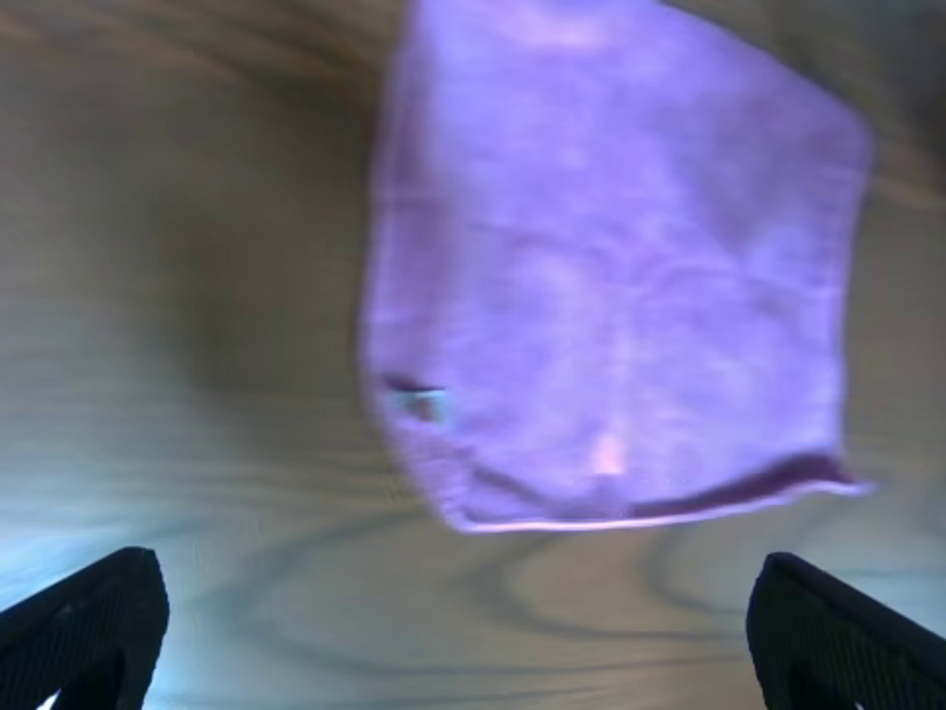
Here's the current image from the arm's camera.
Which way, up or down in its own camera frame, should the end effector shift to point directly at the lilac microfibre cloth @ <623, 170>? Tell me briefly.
In the picture, up.

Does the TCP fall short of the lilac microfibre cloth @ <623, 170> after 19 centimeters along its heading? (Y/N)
Y

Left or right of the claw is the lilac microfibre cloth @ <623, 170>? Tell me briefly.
Right.

